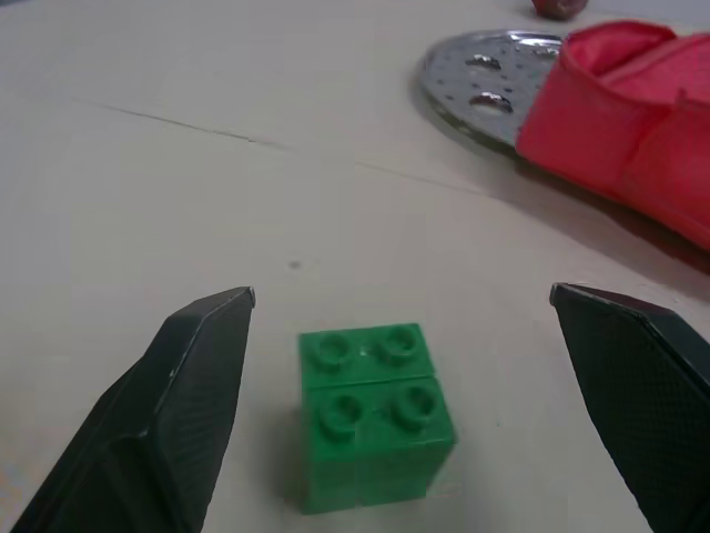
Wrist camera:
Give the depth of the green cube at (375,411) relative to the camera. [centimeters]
Around 9.9 cm.
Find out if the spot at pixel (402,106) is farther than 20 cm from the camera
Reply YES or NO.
YES.
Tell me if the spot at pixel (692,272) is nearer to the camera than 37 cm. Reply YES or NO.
YES.
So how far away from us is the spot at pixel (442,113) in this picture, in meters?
Around 0.271 m.
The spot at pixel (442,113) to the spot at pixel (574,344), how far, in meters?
Around 0.212 m.
